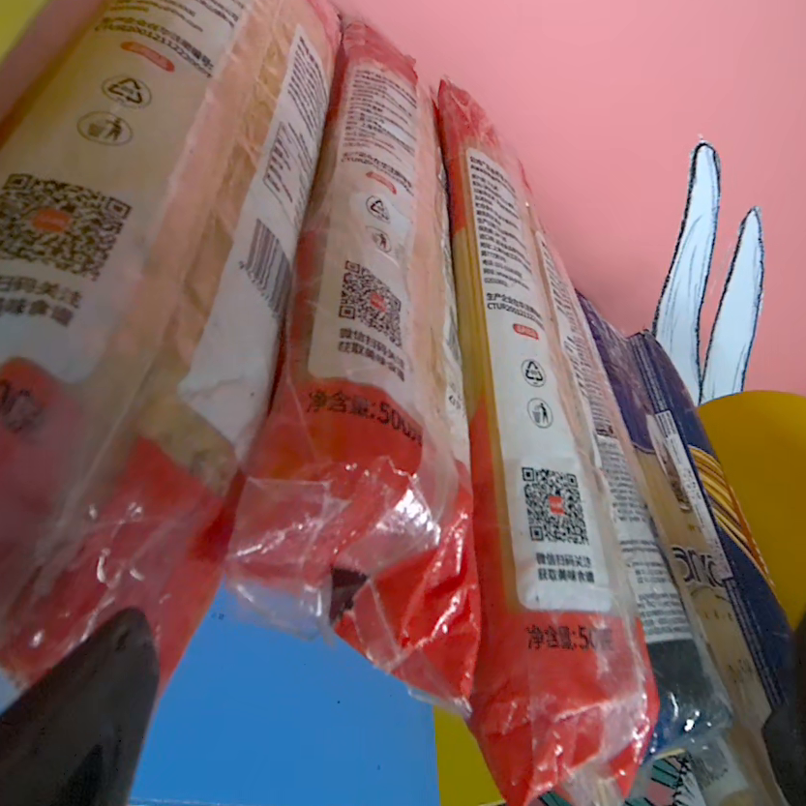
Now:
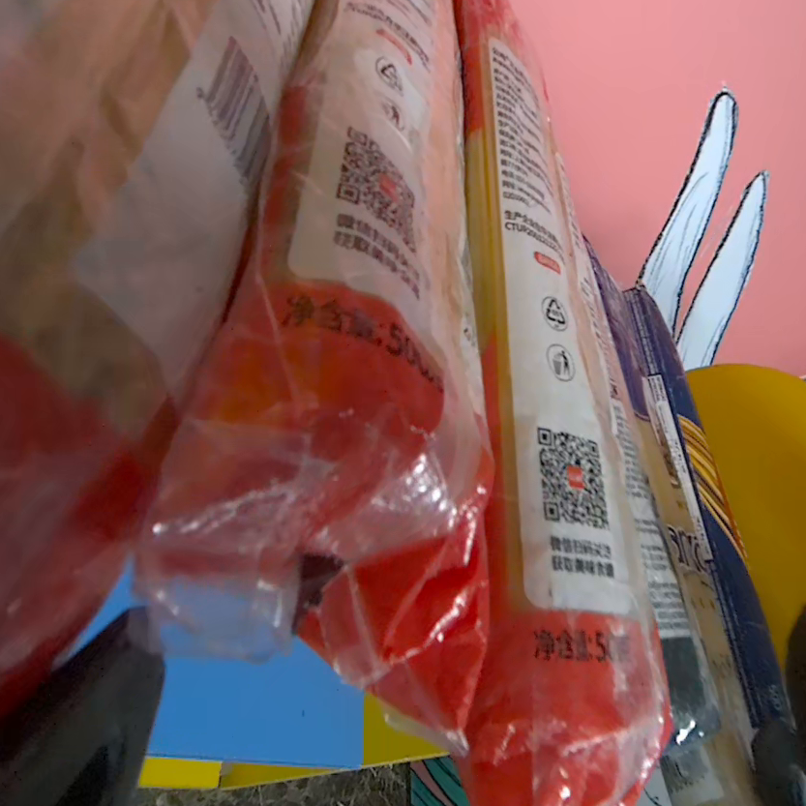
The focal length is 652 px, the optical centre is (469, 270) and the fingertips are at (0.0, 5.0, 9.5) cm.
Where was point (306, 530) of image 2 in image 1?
[333, 549]
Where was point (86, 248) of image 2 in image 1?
[185, 380]
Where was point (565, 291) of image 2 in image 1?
[544, 353]
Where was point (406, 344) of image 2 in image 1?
[393, 415]
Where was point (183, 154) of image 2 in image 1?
[234, 308]
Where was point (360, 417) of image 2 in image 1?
[361, 468]
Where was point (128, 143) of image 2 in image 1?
[201, 310]
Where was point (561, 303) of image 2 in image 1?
[540, 363]
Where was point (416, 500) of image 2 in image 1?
[409, 524]
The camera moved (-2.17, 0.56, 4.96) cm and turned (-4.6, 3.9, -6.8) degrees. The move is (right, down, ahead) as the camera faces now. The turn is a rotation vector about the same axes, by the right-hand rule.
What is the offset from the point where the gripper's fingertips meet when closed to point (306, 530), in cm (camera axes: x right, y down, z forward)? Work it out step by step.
Same point in image 1: (333, 549)
Lens distortion: small, but non-square pixels can throw off triangulation
Estimated depth ≈ 9.1 cm
Right of the camera ≈ -2.3 cm
Down from the camera ≈ 3.4 cm
From the fingertips = (right, down, depth) - fingertips = (-2.3, 3.4, 9.1) - (0.0, 5.0, 9.5) = (-2.3, -1.6, -0.4) cm
Between the fingers? maybe
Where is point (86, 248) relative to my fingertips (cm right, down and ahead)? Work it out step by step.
Same point in image 1: (185, 380)
Lens distortion: small, but non-square pixels can throw off triangulation
Estimated depth ≈ 7.6 cm
Right of the camera = (x - centre x) · depth / focal length = (86 - 469) · 7.6 / 652 = -4.5 cm
Down from the camera = (y - centre y) · depth / focal length = (248 - 270) · 7.6 / 652 = -0.3 cm
From the fingertips = (right, down, depth) - fingertips = (-4.5, -0.3, 7.6) - (0.0, 5.0, 9.5) = (-4.5, -5.3, -1.9) cm
Between the fingers? no
